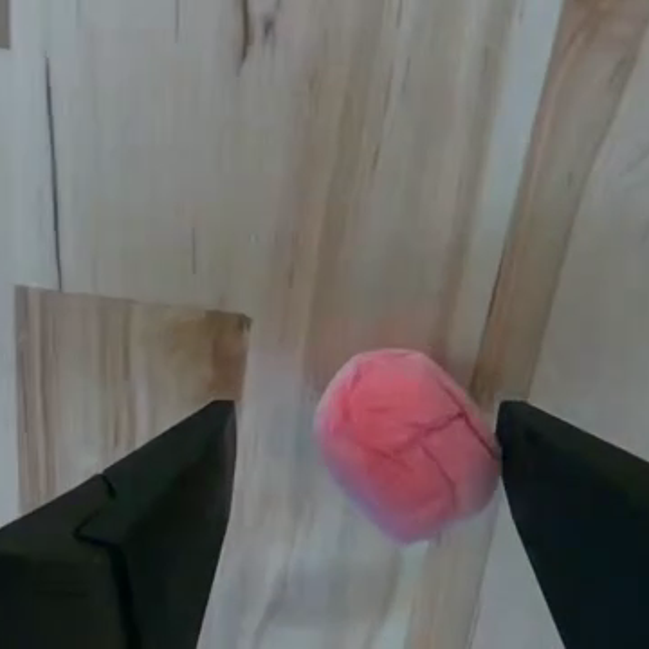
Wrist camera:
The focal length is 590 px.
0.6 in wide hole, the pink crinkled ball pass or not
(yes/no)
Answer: No
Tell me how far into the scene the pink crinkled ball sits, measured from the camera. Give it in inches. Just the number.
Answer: 3.7
